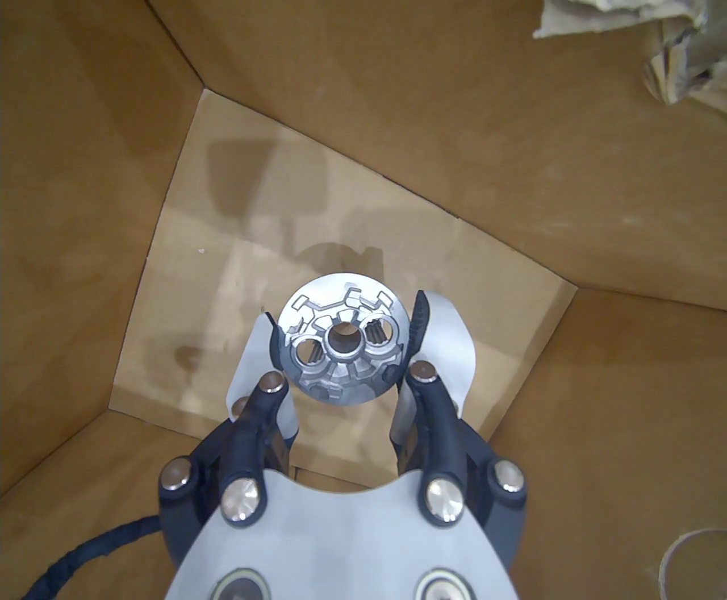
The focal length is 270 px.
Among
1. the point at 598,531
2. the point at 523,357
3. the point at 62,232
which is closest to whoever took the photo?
the point at 62,232

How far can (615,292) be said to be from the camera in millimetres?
179

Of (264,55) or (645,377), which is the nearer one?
(264,55)

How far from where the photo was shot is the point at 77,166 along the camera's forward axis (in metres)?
0.093

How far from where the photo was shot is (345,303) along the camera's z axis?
11.2cm

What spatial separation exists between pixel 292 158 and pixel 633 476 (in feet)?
0.856

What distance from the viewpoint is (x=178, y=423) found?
0.628ft

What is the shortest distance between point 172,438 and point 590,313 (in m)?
0.311

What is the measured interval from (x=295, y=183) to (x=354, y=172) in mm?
37

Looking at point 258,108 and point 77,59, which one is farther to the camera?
point 258,108

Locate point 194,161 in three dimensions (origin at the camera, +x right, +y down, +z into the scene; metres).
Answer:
(-0.096, -0.084, 0.156)

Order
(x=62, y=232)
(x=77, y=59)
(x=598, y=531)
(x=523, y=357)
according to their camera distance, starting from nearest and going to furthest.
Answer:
(x=77, y=59)
(x=62, y=232)
(x=598, y=531)
(x=523, y=357)

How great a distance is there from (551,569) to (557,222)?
0.198m

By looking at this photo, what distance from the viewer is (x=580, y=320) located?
0.196 meters

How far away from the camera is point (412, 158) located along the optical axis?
5.04 inches

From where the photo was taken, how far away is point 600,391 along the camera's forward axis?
167 mm

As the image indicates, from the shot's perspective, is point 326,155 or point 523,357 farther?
point 523,357

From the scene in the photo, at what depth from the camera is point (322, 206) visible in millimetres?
171

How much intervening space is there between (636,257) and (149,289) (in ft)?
0.876

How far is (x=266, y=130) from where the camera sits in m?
0.156

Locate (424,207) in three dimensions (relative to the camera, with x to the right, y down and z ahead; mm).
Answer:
(45, -63, 179)

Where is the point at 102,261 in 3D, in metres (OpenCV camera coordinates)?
(-0.123, -0.021, 0.127)

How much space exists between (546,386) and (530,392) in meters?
0.014
